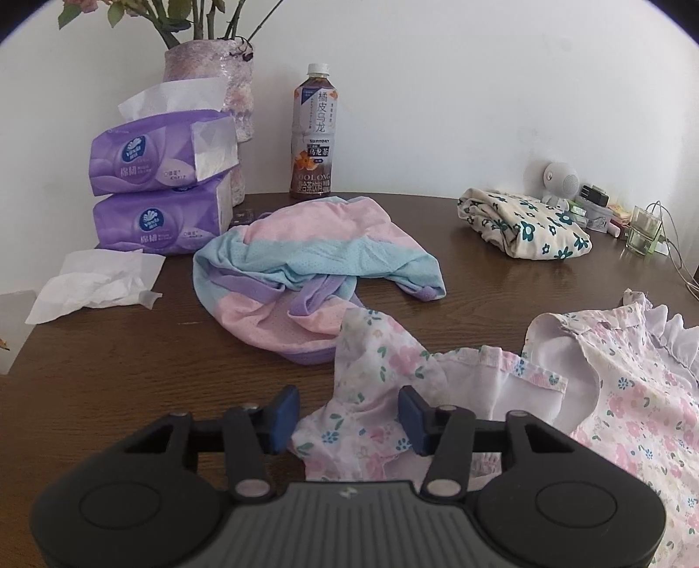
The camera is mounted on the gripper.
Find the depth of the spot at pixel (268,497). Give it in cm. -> 6
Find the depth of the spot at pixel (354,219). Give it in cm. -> 37
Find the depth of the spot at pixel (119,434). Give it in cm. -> 14
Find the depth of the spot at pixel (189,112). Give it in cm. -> 22
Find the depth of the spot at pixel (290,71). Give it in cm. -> 39
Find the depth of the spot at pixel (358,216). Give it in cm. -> 38
